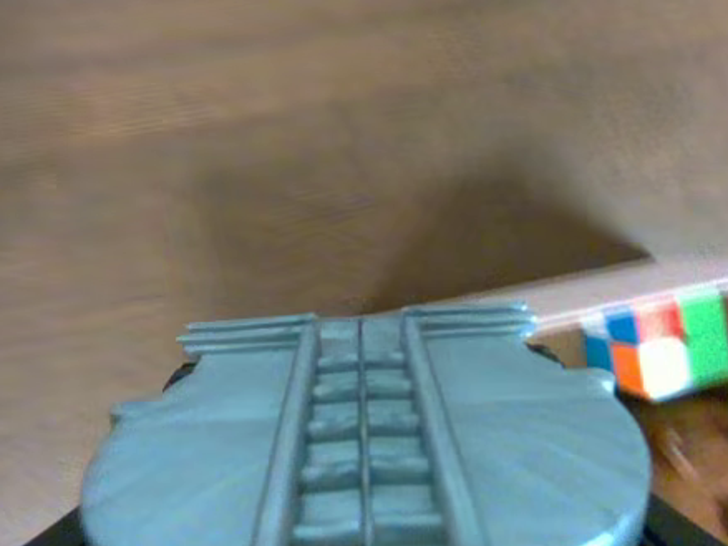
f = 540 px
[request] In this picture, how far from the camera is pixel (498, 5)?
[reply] About 29.8 centimetres.
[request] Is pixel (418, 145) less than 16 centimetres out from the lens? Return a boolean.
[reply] False
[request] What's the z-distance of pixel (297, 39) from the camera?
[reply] About 28.5 centimetres.
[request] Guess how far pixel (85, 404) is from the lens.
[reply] About 27.2 centimetres.
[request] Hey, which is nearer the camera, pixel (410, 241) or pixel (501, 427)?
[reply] Pixel (501, 427).
